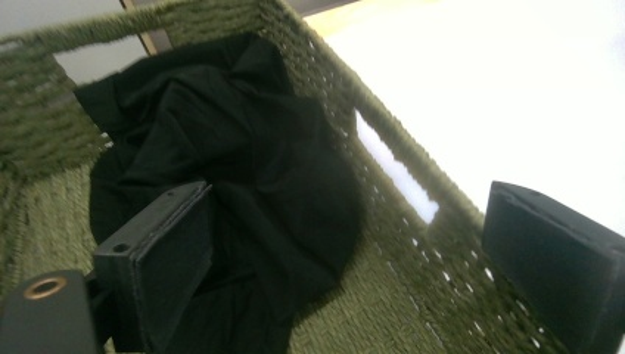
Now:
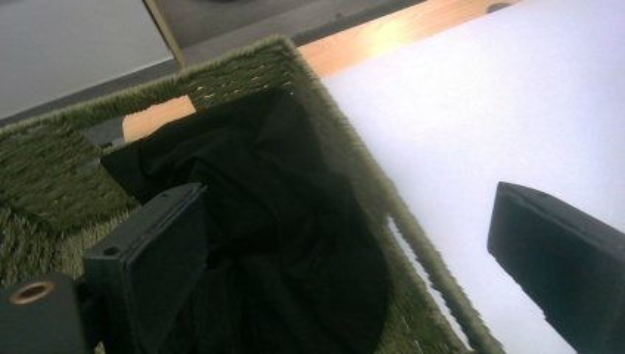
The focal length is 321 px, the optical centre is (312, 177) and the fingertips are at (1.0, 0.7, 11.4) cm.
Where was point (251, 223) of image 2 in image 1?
[225, 143]
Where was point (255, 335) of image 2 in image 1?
[228, 255]
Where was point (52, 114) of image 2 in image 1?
[24, 30]
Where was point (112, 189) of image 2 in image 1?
[85, 132]
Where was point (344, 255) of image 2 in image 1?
[315, 174]
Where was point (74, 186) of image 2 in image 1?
[44, 122]
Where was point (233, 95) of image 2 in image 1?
[210, 35]
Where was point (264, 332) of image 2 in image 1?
[237, 252]
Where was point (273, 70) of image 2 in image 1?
[249, 13]
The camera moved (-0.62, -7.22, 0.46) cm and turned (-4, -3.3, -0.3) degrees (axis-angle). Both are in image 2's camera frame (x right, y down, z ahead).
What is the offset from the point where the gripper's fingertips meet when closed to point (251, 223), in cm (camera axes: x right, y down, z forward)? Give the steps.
Match in image 1: (225, 143)
Lens distortion: small
Without the rotation = (225, 143) rotated by (4, 3.3, 0.3) degrees = (244, 120)
Parallax in y = 120 − 223 = -103 px
Pixels from centre = 120 − 177 = -57 px
Depth = (focal length × move down − pixels from centre × move ahead) ÷ parallax = (321 × (-7.22) − (-57) × 0.46) ÷ (-103) = (-2317.62 − (-26.22)) ÷ (-103) = -2291.4 ÷ (-103) = 22.2 cm
Right of the camera = (x − centre x) × depth ÷ focal length = (251 − 312) × 22.2 ÷ 321 = -4.2 cm
Down from the camera = (y − centre y) × depth ÷ focal length = (223 − 177) × 22.2 ÷ 321 = 3.2 cm
Offset = (right, down, depth) − fingertips = (-4.2, 3.2, 22.2) − (1.0, 0.7, 11.4) = (-5.2, 2.5, 10.8) cm
Between the fingers? no
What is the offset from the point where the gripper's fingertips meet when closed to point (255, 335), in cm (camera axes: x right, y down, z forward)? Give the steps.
Match in image 1: (228, 255)
Lens distortion: small
Without the rotation = (228, 255) rotated by (4, 3.3, 0.3) degrees = (248, 230)
Parallax in y = 230 − 335 = -105 px
Pixels from centre = 230 − 177 = 53 px
Depth = (focal length × move down − pixels from centre × move ahead) ÷ parallax = (321 × (-7.22) − 53 × 0.46) ÷ (-105) = (-2317.62 − 24.38) ÷ (-105) = -2342 ÷ (-105) = 22.3 cm
Right of the camera = (x − centre x) × depth ÷ focal length = (255 − 312) × 22.3 ÷ 321 = -4.0 cm
Down from the camera = (y − centre y) × depth ÷ focal length = (335 − 177) × 22.3 ÷ 321 = 11.0 cm
Offset = (right, down, depth) − fingertips = (-4.0, 11.0, 22.3) − (1.0, 0.7, 11.4) = (-5.0, 10.3, 10.9) cm
Between the fingers? no
